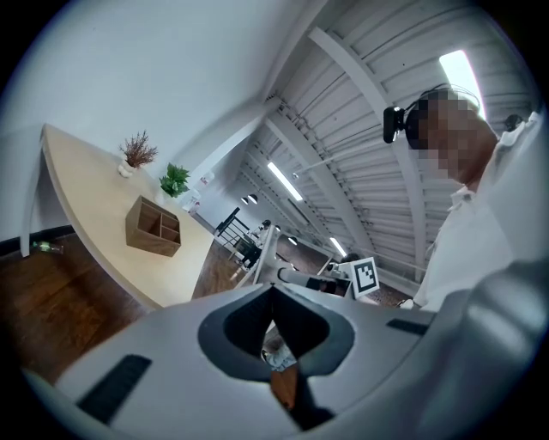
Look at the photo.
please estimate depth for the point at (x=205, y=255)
Around 70.0 centimetres

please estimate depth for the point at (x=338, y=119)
Around 147.6 centimetres

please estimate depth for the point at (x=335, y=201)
Around 255.2 centimetres

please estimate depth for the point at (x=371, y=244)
Around 322.2 centimetres

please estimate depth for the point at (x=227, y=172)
Around 424.7 centimetres

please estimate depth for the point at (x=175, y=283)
Around 34.1 centimetres

